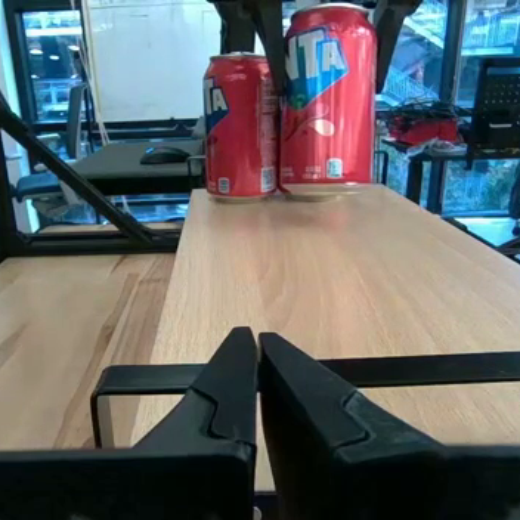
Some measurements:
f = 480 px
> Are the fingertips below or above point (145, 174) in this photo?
Below.
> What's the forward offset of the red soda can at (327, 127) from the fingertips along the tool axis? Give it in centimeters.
24.8 cm.
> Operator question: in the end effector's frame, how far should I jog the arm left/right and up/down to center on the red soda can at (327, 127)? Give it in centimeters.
Right 6.3 cm, then up 3.0 cm.
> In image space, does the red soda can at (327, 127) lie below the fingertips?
No.
